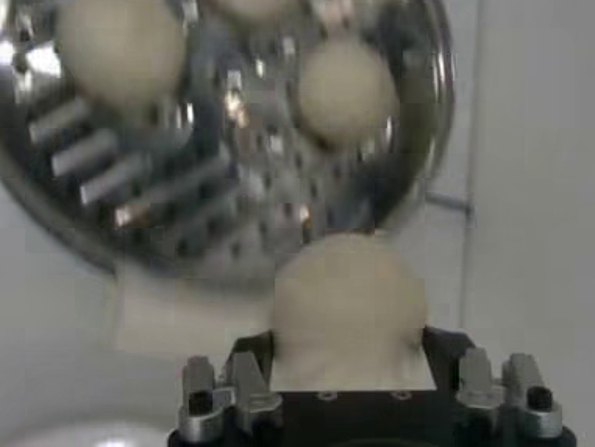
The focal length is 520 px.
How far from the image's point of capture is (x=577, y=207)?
0.50 metres

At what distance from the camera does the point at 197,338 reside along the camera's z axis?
0.931 feet

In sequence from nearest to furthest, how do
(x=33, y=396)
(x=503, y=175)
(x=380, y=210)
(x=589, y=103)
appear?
(x=380, y=210)
(x=33, y=396)
(x=589, y=103)
(x=503, y=175)

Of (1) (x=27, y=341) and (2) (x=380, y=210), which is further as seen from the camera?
(1) (x=27, y=341)

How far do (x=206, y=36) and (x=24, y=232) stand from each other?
228 millimetres

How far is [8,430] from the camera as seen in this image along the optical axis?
1.369ft

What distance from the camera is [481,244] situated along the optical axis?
1.941 ft

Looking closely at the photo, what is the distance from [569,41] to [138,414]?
0.57 m

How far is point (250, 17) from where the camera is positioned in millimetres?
359

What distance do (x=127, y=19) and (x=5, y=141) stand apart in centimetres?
9.9

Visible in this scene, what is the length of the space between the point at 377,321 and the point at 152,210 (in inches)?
7.02

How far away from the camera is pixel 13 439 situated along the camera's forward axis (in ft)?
1.37

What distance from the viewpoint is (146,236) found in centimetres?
32.8

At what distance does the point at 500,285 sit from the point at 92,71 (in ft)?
1.48

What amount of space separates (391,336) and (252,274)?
6.13 inches

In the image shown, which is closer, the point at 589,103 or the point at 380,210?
the point at 380,210

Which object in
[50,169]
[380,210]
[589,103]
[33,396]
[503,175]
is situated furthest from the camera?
[503,175]

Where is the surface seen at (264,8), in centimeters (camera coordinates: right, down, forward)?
(-2.2, -14.7, 35.4)

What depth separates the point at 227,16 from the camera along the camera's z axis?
361mm

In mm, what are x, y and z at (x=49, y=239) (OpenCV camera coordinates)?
(-209, 14, 446)

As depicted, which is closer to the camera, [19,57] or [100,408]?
[19,57]

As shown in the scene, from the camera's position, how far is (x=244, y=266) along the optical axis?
352 millimetres

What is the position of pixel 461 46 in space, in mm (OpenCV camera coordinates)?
(207, -223, 635)
